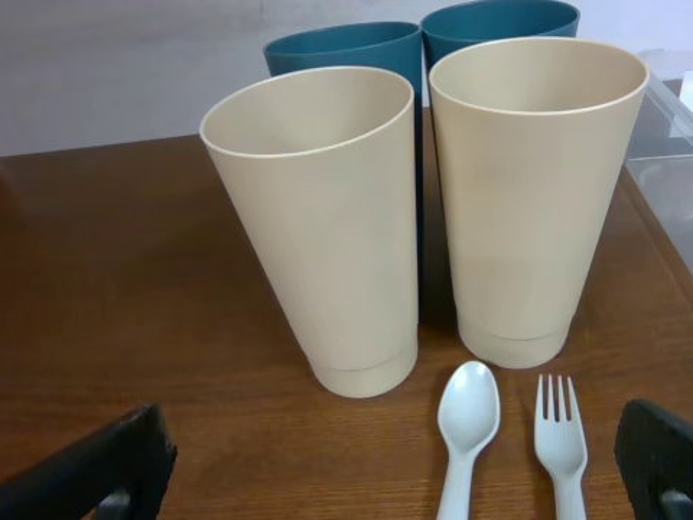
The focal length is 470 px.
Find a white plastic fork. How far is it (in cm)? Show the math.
Location: (559, 434)
Opposite edges: (536, 447), (586, 447)
Apparent size = 586 − 536 = 50 px
Physical size ≈ 2.5 cm
Depth = focal length × physical size / apparent size = 470 × 2.5 / 50 = 23.5 cm
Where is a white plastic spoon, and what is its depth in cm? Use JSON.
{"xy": [469, 406], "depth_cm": 25.9}
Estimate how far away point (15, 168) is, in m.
0.598
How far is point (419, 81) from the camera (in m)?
0.257
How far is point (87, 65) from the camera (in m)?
0.564
